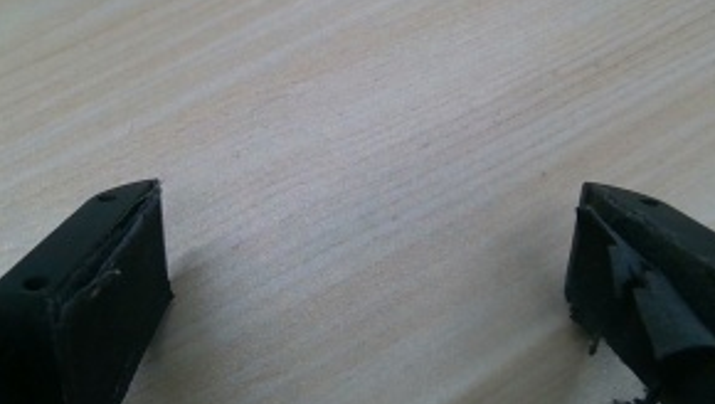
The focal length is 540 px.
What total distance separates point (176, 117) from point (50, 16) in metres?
0.05

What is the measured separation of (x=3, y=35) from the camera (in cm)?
12.8

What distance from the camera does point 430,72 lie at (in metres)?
0.13

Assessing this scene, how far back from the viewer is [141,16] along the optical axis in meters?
0.13

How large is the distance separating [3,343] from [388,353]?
0.203 feet

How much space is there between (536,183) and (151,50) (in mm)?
96

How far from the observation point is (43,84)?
0.400ft

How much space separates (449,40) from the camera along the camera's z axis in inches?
5.29

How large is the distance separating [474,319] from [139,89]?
90mm

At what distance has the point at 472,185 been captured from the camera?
0.380 feet

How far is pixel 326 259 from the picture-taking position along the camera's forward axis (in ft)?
0.35

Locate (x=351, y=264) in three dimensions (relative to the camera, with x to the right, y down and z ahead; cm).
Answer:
(-0.1, 1.2, 10.6)

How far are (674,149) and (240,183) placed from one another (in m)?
0.10

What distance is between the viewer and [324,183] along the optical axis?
0.11 metres

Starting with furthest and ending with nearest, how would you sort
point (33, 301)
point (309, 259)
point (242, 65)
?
point (242, 65) → point (309, 259) → point (33, 301)

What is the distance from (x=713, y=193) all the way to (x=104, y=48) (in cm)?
14.3

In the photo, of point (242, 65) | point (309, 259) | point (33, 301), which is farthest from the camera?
point (242, 65)

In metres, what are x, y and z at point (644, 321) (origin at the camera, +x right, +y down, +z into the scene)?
(0.036, 0.015, 0.071)

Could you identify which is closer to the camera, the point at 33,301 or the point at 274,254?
the point at 33,301

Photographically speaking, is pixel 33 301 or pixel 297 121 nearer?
pixel 33 301

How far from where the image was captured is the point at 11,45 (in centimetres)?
12.7

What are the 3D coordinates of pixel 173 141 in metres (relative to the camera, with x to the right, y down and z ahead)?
(-0.041, -0.014, 0.117)

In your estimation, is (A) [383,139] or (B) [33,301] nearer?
(B) [33,301]
